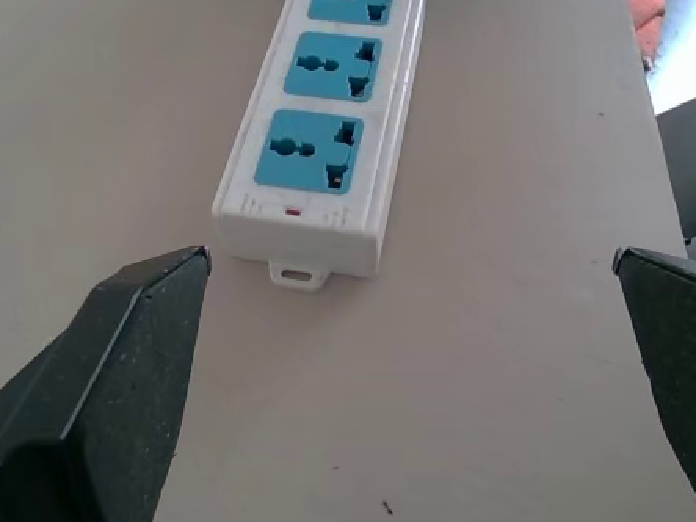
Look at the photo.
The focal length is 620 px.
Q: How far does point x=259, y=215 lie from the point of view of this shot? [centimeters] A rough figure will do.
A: Close to 20 centimeters.
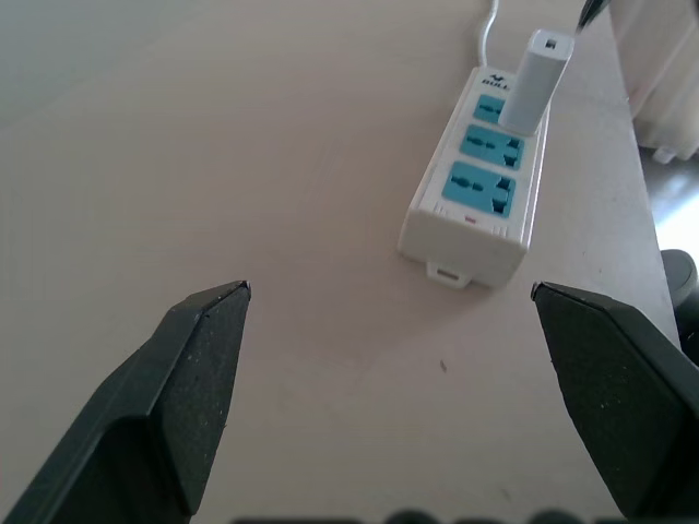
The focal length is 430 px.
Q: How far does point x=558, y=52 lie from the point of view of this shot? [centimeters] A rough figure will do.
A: Close to 21 centimeters.
